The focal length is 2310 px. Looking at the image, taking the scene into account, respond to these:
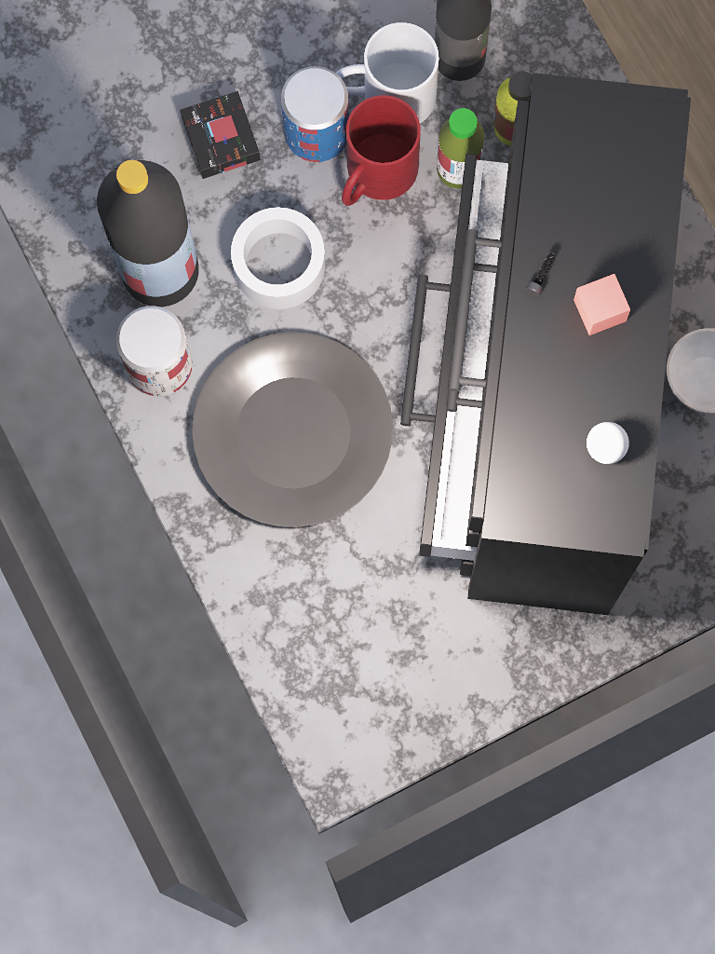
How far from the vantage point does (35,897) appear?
317.8 centimetres

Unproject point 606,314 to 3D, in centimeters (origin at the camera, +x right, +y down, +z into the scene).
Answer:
(23.6, -15.4, 219.2)

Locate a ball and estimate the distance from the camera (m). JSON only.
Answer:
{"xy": [607, 442], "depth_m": 2.164}

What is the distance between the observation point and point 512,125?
2.574 metres

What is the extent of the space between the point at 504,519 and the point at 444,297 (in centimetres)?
47.5

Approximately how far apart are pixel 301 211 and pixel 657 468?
495 millimetres

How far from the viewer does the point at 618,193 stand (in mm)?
2259

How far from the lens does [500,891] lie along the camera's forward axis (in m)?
3.175

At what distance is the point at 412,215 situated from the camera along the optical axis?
8.588 feet

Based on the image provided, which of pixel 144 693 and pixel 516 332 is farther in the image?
pixel 144 693

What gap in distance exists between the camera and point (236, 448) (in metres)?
2.555

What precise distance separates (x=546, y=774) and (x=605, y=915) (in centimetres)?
116.1

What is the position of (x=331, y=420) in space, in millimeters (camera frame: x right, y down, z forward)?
(-28, -62, 2562)

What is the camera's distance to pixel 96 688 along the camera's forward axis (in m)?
2.317

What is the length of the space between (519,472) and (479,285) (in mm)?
359

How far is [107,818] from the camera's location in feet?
10.502

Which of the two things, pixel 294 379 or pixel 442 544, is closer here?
pixel 442 544

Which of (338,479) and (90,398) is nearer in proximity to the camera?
(338,479)

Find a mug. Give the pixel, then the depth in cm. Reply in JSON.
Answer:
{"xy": [381, 149], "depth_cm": 263.1}
